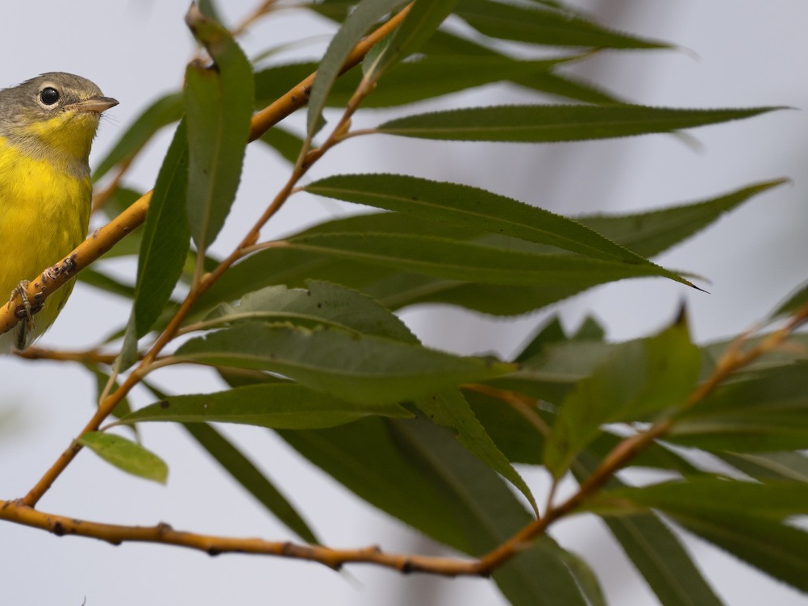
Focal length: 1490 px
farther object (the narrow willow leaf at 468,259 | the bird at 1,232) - The bird
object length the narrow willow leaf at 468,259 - 9 centimeters
